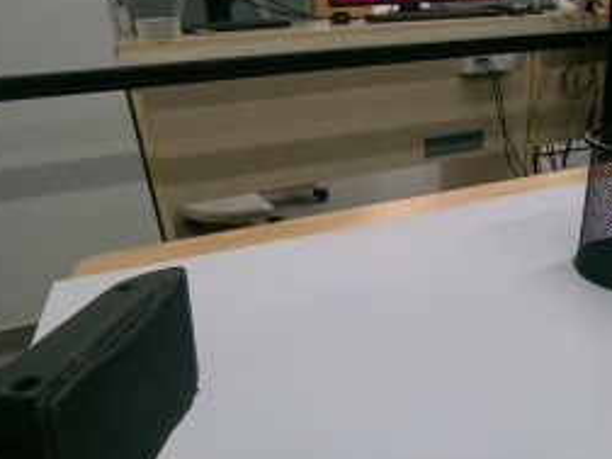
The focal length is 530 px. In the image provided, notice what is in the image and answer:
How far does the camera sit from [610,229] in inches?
12.90

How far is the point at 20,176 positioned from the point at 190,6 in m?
0.962

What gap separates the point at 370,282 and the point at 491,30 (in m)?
1.395

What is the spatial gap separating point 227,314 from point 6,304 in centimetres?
132.2

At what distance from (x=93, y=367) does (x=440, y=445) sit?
0.206 metres

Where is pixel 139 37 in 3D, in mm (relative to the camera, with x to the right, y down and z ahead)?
(-396, -465, 1374)

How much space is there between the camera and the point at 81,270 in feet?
1.696

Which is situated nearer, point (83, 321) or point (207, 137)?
point (83, 321)

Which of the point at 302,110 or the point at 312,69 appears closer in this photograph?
the point at 312,69

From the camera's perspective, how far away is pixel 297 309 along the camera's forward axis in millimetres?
364

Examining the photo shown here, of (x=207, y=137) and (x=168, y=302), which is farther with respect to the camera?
(x=207, y=137)

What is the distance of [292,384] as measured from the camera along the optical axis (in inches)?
11.39

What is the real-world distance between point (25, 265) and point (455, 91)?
1.277m

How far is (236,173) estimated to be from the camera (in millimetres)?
1536

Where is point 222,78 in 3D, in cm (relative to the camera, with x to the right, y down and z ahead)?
(-16.5, -30.5, 112.3)

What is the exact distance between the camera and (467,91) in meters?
1.585

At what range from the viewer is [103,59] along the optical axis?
1.329 m

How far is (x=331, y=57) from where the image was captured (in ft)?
3.774

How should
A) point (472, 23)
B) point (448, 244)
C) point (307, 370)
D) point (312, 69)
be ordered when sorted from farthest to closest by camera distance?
point (472, 23), point (312, 69), point (448, 244), point (307, 370)

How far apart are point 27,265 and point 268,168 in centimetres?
66.2

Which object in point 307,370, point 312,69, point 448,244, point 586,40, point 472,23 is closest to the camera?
point 307,370

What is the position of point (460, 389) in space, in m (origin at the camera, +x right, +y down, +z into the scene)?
(0.082, 0.085, 0.268)

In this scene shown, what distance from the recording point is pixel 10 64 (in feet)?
4.250
